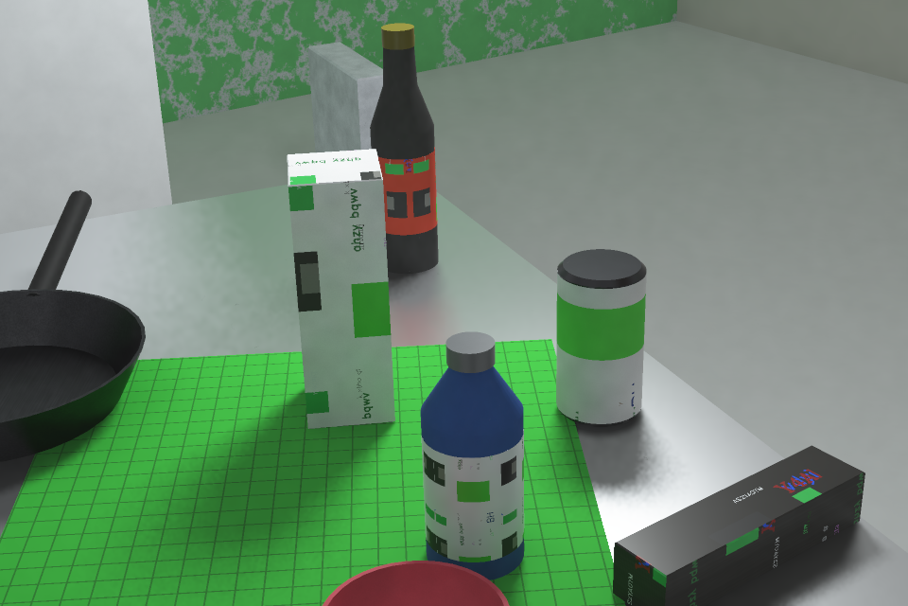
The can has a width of 6.4 centimeters.
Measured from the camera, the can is 99.8 centimeters away.
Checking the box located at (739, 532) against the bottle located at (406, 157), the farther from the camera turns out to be the bottle.
